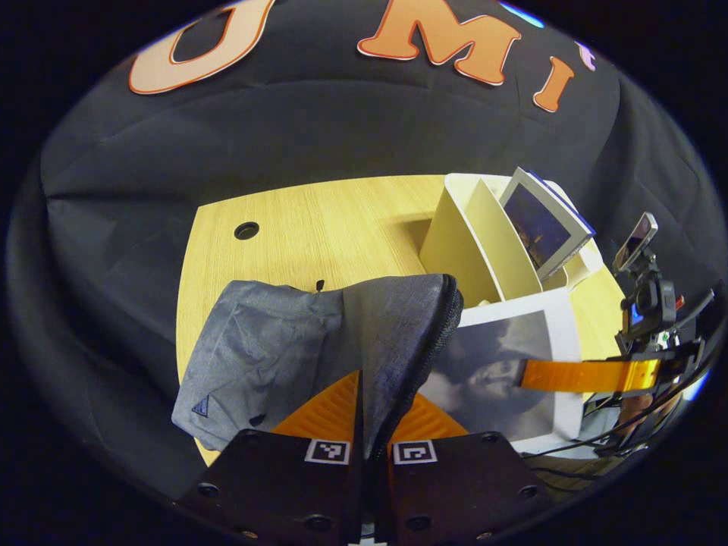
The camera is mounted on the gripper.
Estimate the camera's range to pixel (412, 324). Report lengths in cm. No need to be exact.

12

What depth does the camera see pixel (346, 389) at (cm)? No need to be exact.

12

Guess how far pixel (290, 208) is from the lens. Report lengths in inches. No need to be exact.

22

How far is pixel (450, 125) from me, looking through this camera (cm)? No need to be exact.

48

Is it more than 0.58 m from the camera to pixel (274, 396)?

No.

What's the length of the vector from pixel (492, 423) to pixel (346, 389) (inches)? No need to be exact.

5

